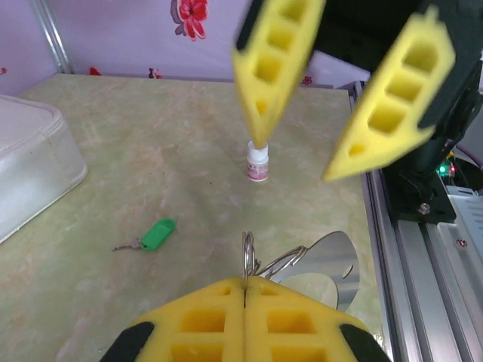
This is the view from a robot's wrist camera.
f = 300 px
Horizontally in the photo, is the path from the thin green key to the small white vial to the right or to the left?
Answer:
right
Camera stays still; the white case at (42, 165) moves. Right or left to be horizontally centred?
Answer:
right
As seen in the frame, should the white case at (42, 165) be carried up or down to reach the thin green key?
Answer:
down
